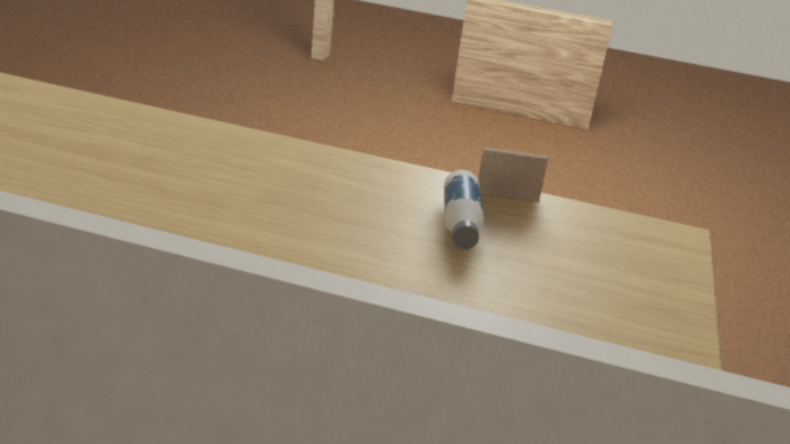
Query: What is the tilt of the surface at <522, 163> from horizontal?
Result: 89 deg
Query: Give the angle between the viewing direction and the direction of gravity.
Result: 63 deg
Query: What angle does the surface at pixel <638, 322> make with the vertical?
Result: 90 deg
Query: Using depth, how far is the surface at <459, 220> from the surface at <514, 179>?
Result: 16.8 centimeters
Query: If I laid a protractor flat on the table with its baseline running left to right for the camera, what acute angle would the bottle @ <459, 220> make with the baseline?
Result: 88 deg
